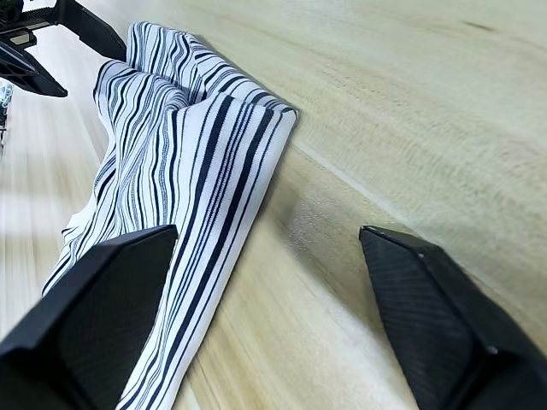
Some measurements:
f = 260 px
The scene depth at the spot at pixel (458, 279) is 0.054 m.
The photo places the spot at pixel (379, 381) at a depth of 0.081 m.
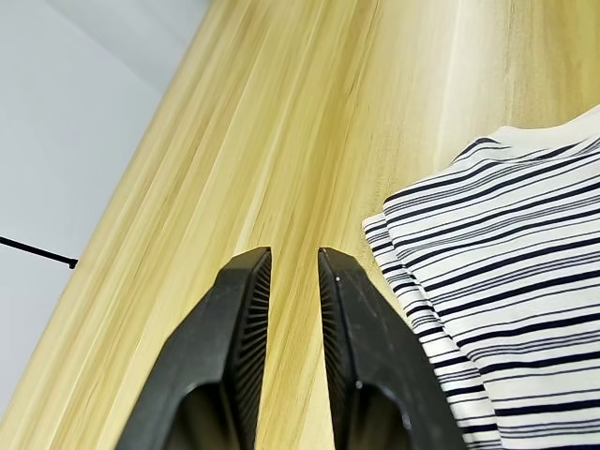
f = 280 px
The scene depth at the spot at pixel (587, 314) is 0.144 m.
The photo places the spot at pixel (321, 432) at a depth of 0.198 m.
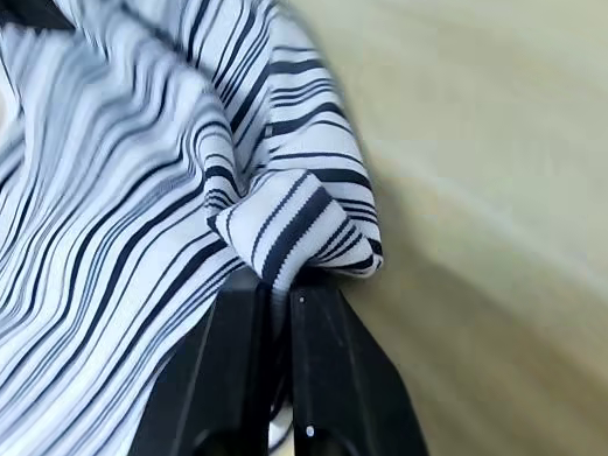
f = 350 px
The scene depth at the spot at pixel (594, 420) is 0.066 m.
The photo places the spot at pixel (306, 215) at a depth of 0.080 m.
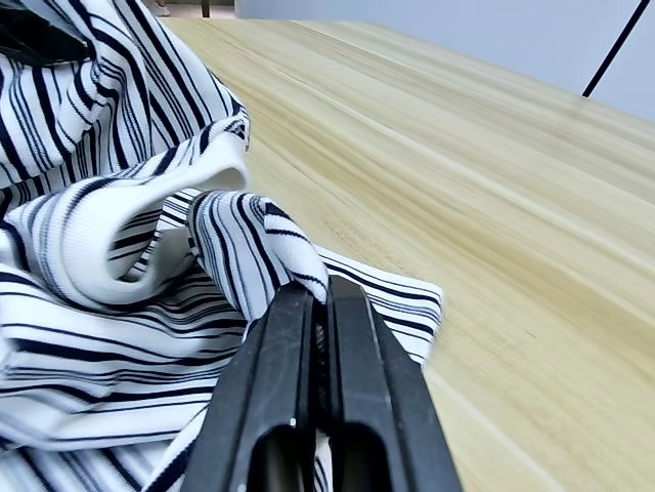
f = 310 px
The scene depth at the spot at pixel (514, 219) is 0.245 m.
The photo places the spot at pixel (91, 251) at a depth of 0.088 m.
